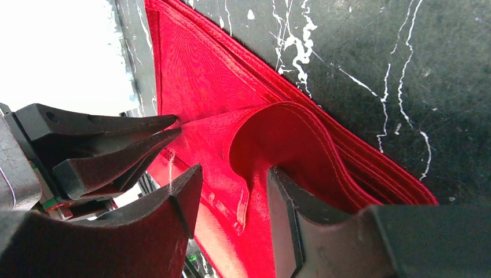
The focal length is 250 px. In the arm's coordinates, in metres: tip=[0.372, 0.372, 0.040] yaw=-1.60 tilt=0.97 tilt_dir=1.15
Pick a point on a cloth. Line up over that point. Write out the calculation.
Cloth: pixel (256, 127)
Going straight down, the gripper lands at: (251, 162)
Error right in the image ≈ 0.006 m
Error up in the image ≈ 0.027 m
Image right, in the arm's axes = (cos(yaw), sin(yaw)) = (cos(-1.60), sin(-1.60)) = (-0.029, -1.000)
Image up, in the arm's axes = (-sin(yaw), cos(yaw)) = (1.000, -0.029)
Move = error right × image right + error up × image up = 0.006 × (-0.029, -1.000) + 0.027 × (1.000, -0.029) = (0.027, -0.007) m
New position = tip + move = (0.372, 0.372) + (0.027, -0.007) = (0.399, 0.365) m
Length of the move = √(0.027² + (-0.007)²) = 0.028 m
Lined up before moving (within 0.02 m)? 0.028 ≥ 0.02, so no
